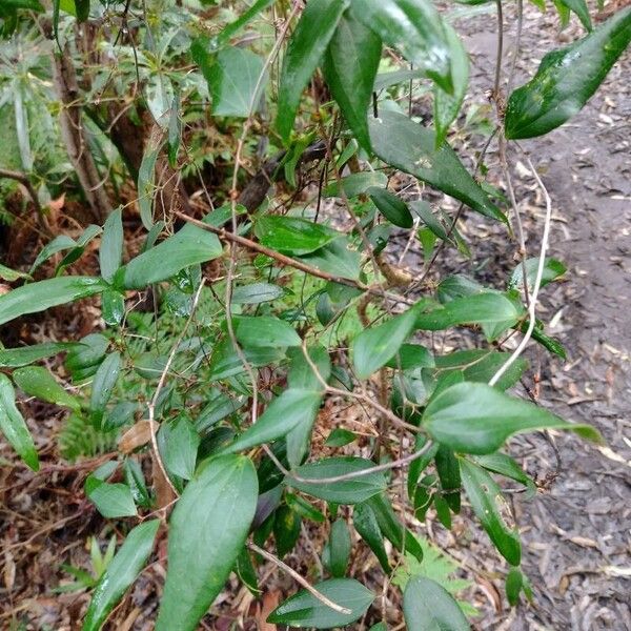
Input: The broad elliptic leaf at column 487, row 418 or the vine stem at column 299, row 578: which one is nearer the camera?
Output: the broad elliptic leaf
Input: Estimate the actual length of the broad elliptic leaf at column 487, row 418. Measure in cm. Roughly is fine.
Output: roughly 8 cm
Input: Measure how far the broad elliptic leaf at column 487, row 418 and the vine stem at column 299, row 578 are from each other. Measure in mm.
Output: roughly 184 mm
